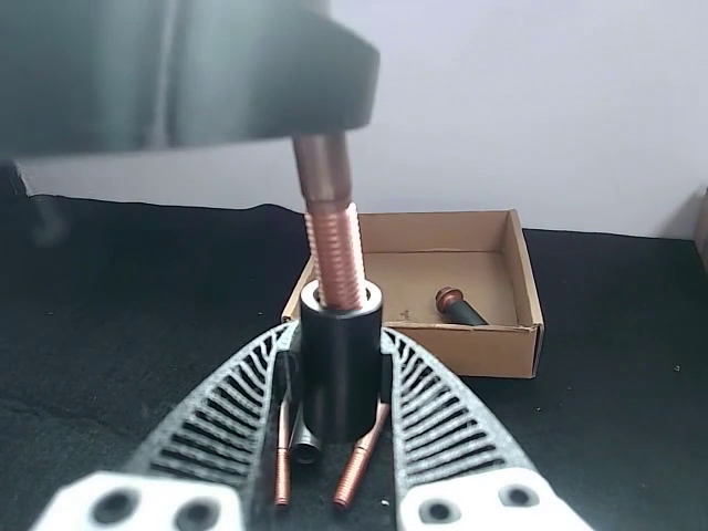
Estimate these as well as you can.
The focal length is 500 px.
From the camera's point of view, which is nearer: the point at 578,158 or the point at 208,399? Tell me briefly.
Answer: The point at 208,399 is closer.
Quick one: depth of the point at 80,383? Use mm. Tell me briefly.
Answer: It's roughly 359 mm from the lens.
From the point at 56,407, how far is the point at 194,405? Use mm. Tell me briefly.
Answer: ~305 mm
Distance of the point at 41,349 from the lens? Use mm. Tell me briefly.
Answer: Its depth is about 395 mm.
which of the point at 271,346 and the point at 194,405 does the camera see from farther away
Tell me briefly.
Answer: The point at 271,346, it's more distant.
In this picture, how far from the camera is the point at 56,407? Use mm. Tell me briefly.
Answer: 339 mm or so.
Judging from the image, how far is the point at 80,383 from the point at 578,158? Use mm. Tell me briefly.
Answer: Straight line: 421 mm.
